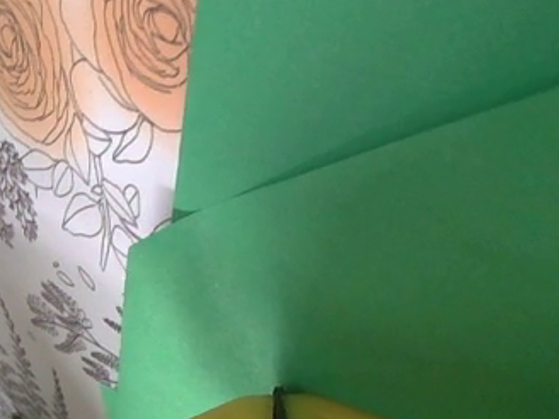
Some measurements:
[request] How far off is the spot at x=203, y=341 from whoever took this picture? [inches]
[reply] 4.0 in
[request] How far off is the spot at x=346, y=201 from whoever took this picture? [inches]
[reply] 2.8 in
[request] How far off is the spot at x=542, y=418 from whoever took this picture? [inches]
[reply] 2.6 in
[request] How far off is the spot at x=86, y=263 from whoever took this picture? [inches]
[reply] 4.9 in
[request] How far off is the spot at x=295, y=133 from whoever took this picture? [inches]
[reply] 2.9 in
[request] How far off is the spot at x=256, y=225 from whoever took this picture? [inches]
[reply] 3.3 in
